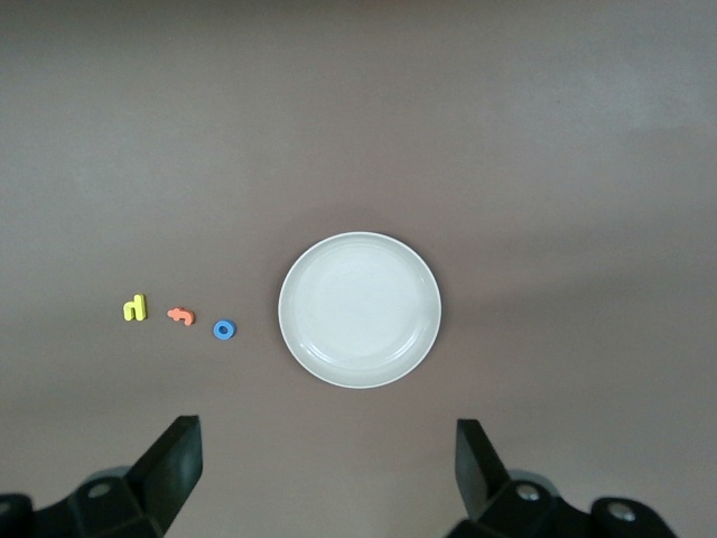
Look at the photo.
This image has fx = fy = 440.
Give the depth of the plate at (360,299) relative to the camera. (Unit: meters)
Somewhere near 0.55 meters.
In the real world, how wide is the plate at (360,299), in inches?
Looks like 8 inches.
